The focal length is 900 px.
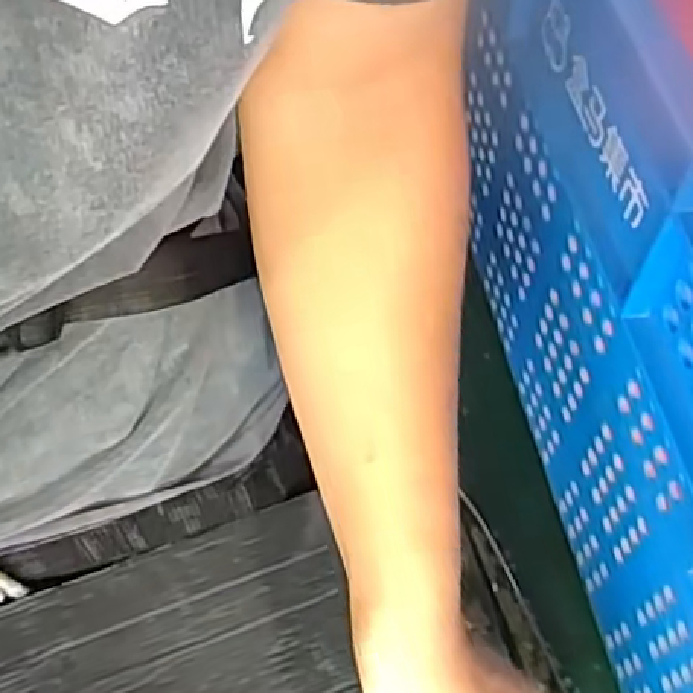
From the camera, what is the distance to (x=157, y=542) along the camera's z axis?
50.4 cm

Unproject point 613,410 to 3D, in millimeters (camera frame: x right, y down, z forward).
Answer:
(117, 28, 397)

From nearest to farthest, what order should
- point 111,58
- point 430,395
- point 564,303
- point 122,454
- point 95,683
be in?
point 111,58, point 430,395, point 122,454, point 564,303, point 95,683

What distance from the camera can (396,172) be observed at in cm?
32.9

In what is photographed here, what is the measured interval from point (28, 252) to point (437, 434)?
0.171 meters

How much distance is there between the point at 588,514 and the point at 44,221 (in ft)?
1.048

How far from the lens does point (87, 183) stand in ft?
0.764

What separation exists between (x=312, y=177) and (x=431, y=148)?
0.045 metres

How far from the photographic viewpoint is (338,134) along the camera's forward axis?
1.070 ft

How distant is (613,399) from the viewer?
39.2 centimetres

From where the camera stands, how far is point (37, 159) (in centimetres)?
23.4

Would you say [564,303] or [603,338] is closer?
[603,338]

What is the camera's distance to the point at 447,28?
31.1cm

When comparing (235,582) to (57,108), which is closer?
(57,108)

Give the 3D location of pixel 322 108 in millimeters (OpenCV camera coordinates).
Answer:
(-9, -85, 323)

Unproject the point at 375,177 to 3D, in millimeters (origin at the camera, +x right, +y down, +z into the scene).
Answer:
(10, -62, 330)

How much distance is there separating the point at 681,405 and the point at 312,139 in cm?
16.3

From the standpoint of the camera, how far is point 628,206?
0.334 m

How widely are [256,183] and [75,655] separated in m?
0.290

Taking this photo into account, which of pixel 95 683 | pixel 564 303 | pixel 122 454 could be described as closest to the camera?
pixel 122 454

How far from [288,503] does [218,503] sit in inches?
2.00

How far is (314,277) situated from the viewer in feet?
1.125
